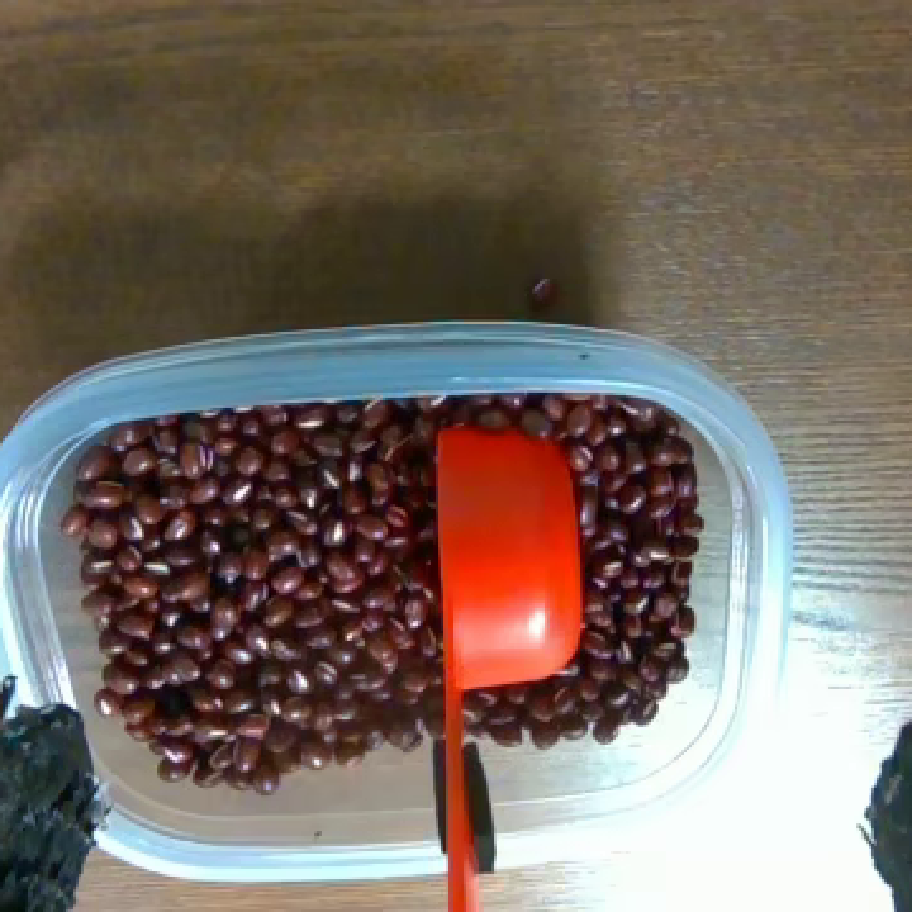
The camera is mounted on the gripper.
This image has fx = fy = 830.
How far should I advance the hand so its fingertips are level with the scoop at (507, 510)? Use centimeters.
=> 7.9
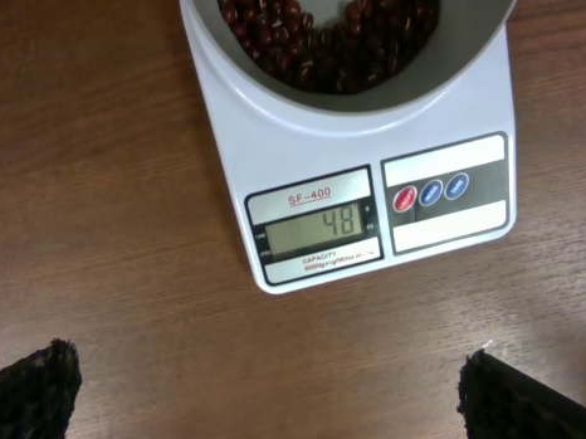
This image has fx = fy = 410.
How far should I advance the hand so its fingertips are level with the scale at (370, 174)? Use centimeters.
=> 13.4
